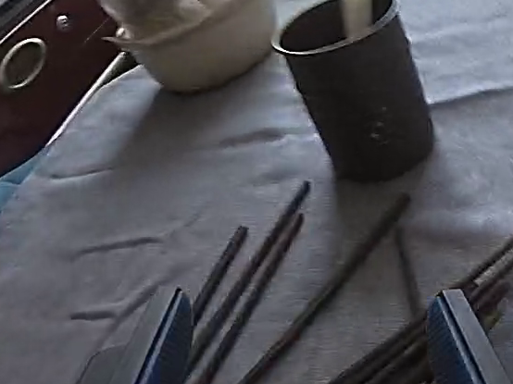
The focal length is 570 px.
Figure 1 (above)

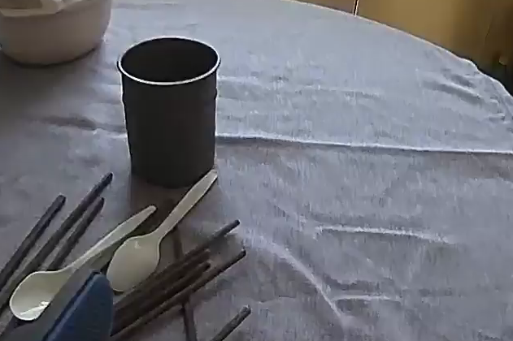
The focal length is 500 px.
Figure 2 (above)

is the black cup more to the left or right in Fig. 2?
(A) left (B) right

A

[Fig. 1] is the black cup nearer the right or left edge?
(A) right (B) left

A

